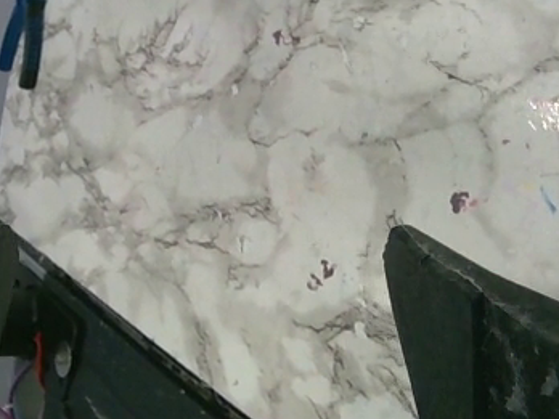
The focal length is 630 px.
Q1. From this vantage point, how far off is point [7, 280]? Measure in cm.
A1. 14.0

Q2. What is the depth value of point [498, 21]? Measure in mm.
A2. 252

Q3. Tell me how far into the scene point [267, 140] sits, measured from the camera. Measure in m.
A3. 0.356

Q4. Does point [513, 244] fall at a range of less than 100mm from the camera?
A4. no

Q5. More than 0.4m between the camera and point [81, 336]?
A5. yes

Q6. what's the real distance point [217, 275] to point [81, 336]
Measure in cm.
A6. 19.3

